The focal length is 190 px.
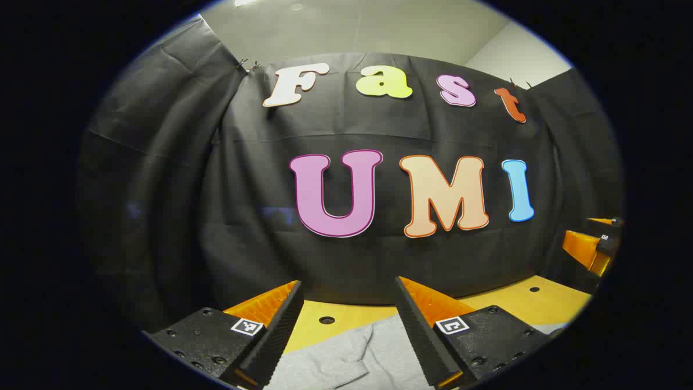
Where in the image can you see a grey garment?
(354, 364)

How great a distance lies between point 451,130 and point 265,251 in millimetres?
880

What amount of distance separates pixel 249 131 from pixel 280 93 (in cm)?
25.0

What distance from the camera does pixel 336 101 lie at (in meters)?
0.67

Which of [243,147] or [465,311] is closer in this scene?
[465,311]

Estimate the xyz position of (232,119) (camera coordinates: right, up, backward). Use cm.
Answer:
(-51.4, 38.9, -65.6)

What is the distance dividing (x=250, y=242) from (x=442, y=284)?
72.7 centimetres

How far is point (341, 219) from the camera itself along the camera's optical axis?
1.959 ft

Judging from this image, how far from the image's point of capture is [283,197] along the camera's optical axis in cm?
63.1

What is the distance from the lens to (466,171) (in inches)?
22.22

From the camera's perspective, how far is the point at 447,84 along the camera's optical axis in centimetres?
64.8

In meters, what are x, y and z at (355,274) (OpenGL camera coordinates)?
(0.030, -0.311, -0.583)

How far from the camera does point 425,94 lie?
0.65 m

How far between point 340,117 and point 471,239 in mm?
705

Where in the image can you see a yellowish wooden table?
[522, 303]

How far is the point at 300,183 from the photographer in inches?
24.68

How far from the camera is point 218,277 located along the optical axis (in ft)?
1.84

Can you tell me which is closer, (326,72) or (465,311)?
(465,311)
